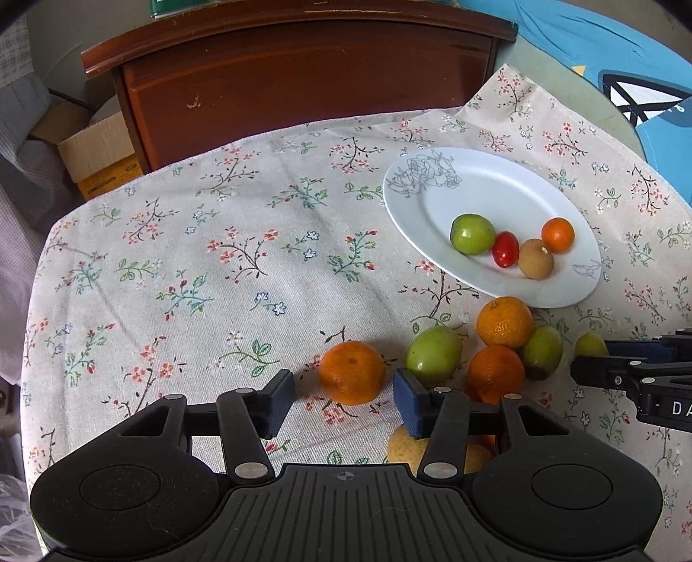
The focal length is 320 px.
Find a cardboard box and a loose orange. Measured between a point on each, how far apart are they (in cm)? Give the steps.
Cardboard box: pixel (101, 154), depth ≈ 31.5 cm
Loose orange: pixel (352, 371), depth ≈ 14.7 cm
Gap across the image ≈ 41.1 cm
Depth gap = 31.5 - 14.7 = 16.8 cm
Straight-line distance = √(gap across the image² + depth gap²) = √(41.1² + 16.8²) = 44.4 cm
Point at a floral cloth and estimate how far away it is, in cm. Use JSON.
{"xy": [216, 267], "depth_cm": 21.1}
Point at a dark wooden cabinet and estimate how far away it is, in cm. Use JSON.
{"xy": [302, 77], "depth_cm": 27.0}
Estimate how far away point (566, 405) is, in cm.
15.6
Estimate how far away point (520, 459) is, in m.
0.060
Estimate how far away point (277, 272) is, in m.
0.208
